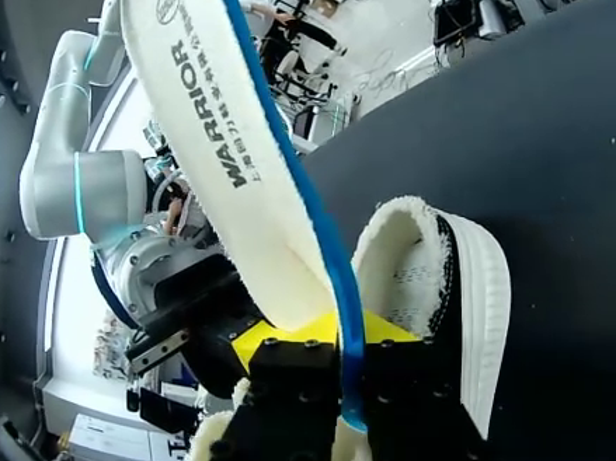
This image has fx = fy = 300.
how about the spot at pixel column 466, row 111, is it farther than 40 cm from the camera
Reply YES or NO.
NO

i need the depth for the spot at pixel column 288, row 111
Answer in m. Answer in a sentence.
From where the picture was taken, the spot at pixel column 288, row 111 is about 1.82 m away.

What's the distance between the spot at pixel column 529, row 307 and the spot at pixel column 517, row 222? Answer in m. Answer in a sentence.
The direct distance between the spot at pixel column 529, row 307 and the spot at pixel column 517, row 222 works out to 0.05 m.

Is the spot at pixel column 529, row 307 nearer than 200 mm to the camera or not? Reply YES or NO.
YES

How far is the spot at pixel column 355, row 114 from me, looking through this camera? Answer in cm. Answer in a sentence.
The camera is separated from the spot at pixel column 355, row 114 by 189 cm.

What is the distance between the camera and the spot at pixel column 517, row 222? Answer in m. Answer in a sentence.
The spot at pixel column 517, row 222 lies at roughly 0.12 m from the camera.

